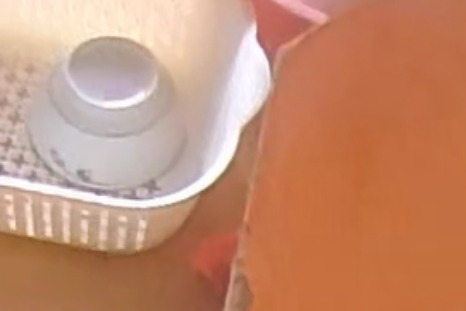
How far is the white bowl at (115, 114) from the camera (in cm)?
74.5
